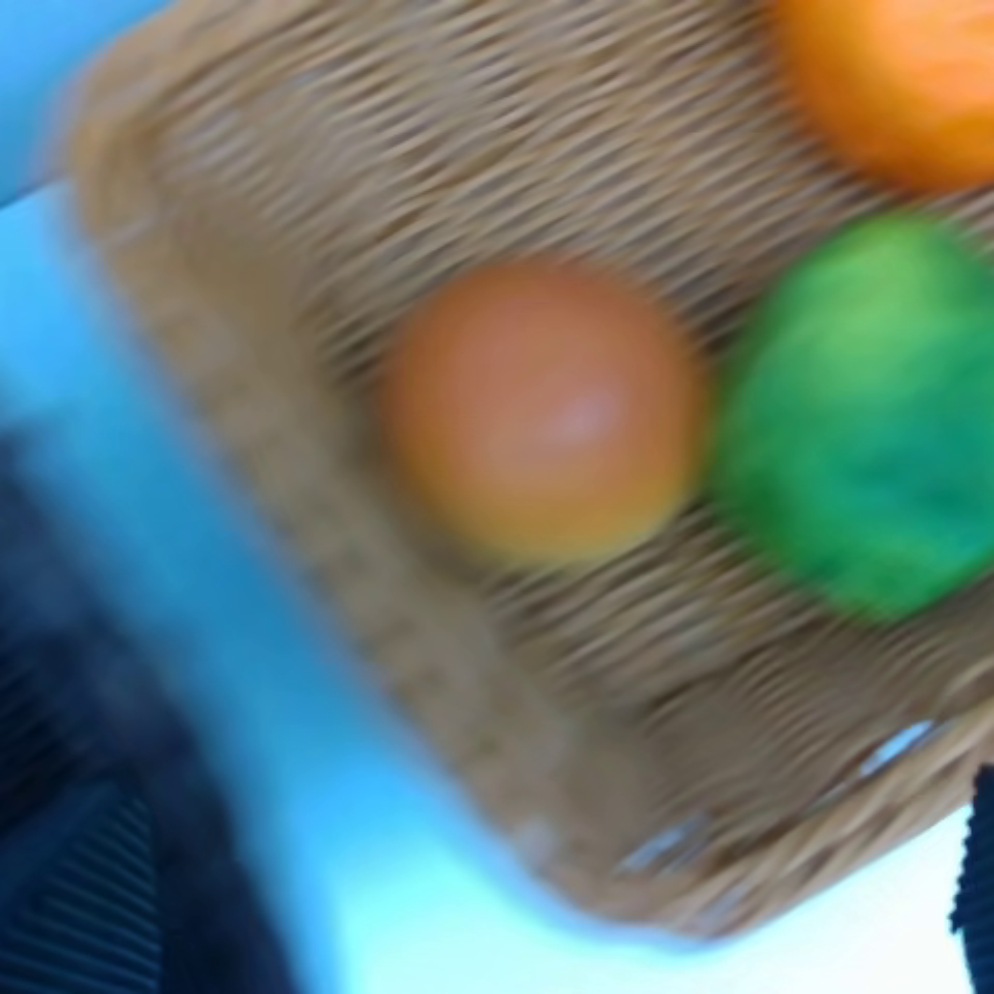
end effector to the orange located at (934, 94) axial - 18.5 centimetres.
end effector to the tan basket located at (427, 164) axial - 20.1 centimetres.
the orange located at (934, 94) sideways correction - Right 8.6 centimetres.
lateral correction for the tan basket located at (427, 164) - Left 2.5 centimetres.
